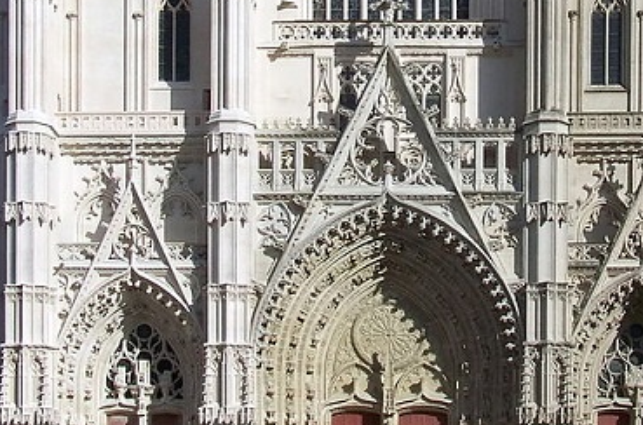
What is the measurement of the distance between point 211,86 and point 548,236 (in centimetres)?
740

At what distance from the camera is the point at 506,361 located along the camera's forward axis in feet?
126

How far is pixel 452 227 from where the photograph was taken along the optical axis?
3839 cm

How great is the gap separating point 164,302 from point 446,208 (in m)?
5.96

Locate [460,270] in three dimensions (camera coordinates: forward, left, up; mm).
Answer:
(38903, -2814, -1179)

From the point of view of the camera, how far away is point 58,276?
3894 centimetres

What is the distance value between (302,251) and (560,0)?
7223mm

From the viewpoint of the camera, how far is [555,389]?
37552mm

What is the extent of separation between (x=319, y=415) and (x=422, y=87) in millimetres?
7050

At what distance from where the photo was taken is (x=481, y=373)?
3894 cm

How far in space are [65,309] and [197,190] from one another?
3.56 meters

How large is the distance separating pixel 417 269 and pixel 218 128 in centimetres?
504

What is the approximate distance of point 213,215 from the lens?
38360 millimetres

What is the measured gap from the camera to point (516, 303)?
125 ft

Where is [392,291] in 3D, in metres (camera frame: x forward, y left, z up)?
(39.90, -1.48, -1.64)

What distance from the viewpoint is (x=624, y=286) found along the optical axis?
3811 centimetres

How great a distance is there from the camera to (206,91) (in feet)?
131

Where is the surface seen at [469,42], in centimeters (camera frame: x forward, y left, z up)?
(3975, -306, 351)
